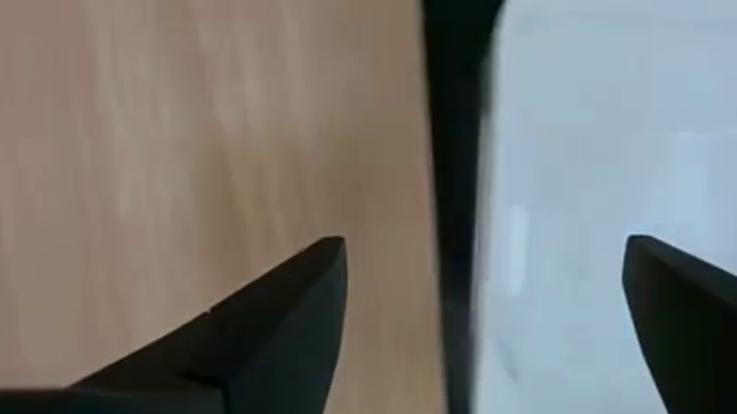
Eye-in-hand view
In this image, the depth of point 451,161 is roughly 19.9 centimeters.
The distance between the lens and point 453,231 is 20.2 centimeters.
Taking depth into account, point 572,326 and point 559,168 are 5.9 centimeters apart.
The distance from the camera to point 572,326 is 21.3 centimeters.
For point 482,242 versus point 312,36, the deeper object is point 482,242.
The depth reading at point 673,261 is 9.0 centimeters.
